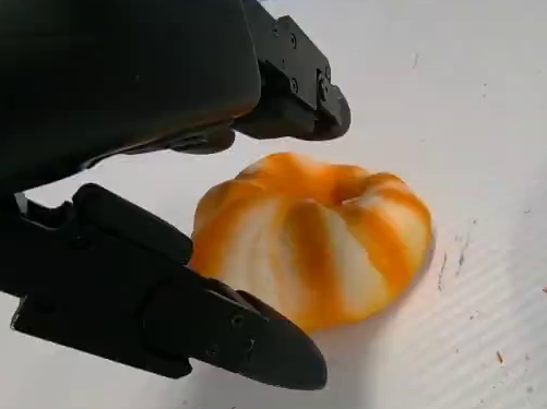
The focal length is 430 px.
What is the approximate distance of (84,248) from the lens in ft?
0.269

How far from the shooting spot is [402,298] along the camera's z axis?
17.7 cm

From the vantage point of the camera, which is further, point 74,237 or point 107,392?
point 107,392

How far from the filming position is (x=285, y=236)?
162 millimetres

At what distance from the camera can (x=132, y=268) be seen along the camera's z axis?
0.087 meters

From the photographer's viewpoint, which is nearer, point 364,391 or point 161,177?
point 364,391

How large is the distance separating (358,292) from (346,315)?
0.034 ft

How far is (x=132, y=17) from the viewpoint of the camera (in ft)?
0.208

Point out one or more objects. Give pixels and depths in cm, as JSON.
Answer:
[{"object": "bun", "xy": [310, 235], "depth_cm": 16.1}]

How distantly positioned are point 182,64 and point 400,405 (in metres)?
0.135

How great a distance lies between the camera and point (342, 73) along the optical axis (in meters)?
0.326

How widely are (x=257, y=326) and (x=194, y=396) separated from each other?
9.7 centimetres

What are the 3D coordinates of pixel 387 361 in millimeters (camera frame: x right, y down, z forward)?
(43, 59, 161)

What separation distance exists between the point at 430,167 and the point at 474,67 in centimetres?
9.4

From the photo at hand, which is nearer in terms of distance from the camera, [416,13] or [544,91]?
[544,91]

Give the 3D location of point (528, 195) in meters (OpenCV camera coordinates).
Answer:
(0.112, -0.004, 0.190)

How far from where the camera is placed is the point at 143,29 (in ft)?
0.212

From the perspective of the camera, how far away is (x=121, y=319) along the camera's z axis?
0.086 metres
